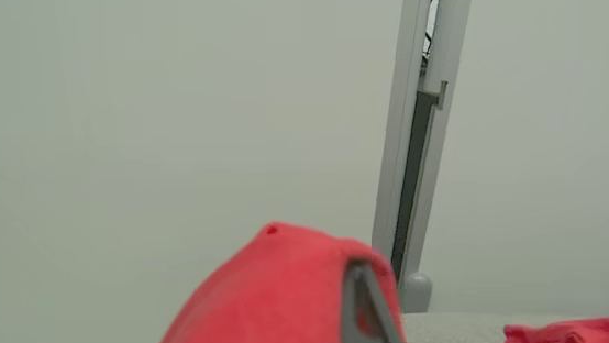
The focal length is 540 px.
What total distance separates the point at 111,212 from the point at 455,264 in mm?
459

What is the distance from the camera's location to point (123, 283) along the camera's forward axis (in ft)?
2.39

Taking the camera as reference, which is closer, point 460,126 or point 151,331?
point 460,126

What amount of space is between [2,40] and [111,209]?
0.733ft

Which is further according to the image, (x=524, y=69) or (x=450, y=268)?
(x=450, y=268)

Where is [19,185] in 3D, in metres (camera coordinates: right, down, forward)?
(-0.355, 0.018, 0.687)

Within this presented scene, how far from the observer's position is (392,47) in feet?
2.09

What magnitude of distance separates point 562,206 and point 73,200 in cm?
62.9

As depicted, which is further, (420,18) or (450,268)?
(450,268)

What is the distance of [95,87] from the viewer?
0.65 meters

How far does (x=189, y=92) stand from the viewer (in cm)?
65.2

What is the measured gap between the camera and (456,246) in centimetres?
71.2

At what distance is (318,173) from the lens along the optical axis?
0.68m

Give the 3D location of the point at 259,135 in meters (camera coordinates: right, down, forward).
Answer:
(-0.054, -0.042, 0.667)

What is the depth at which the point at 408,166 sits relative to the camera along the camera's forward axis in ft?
2.27

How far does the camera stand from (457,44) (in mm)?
631

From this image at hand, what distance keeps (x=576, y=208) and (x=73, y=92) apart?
0.64 metres

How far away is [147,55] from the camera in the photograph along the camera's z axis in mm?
639

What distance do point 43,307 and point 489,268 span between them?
0.62m

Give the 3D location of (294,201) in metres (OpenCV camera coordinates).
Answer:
(-0.014, 0.039, 0.694)

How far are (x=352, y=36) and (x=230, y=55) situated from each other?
140 millimetres
